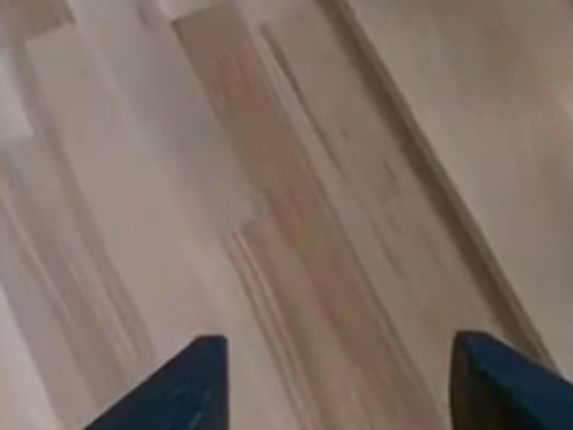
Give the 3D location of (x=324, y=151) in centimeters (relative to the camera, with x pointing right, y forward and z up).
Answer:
(2.0, 43.2, 3.3)

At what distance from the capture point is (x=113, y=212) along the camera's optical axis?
1.335 feet

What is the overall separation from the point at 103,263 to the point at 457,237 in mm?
179

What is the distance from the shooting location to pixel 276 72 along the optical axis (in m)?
0.442

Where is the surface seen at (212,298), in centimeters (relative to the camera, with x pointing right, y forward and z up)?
(-3.6, 40.1, -4.1)

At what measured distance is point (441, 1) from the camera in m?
0.416

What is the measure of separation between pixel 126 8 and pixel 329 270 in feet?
0.581

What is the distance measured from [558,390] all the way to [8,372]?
33.4cm

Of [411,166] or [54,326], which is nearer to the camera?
[54,326]

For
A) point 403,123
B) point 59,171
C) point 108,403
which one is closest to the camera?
point 108,403

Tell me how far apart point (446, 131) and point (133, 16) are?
0.177 meters

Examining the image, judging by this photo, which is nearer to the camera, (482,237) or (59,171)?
(482,237)

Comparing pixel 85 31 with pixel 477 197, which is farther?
pixel 85 31

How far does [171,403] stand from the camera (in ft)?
0.268

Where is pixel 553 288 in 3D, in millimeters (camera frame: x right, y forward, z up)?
(121, 378, -34)

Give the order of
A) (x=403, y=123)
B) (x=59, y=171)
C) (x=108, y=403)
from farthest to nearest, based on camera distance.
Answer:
(x=403, y=123) → (x=59, y=171) → (x=108, y=403)

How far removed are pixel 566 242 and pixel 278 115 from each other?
6.17 inches

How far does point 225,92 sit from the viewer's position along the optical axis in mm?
434

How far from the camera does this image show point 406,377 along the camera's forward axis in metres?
0.402

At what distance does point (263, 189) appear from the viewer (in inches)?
16.59

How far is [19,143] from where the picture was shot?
1.347ft

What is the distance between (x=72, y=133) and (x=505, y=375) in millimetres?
356

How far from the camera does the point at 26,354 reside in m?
0.381
